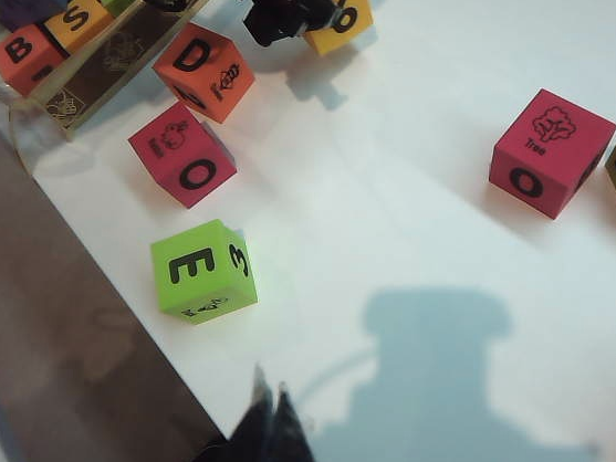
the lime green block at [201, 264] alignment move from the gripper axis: Left 7 cm and down 12 cm
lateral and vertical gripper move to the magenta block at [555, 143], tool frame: Right 15 cm and down 4 cm
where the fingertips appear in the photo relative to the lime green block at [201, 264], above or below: Below
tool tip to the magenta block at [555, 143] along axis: 22 cm
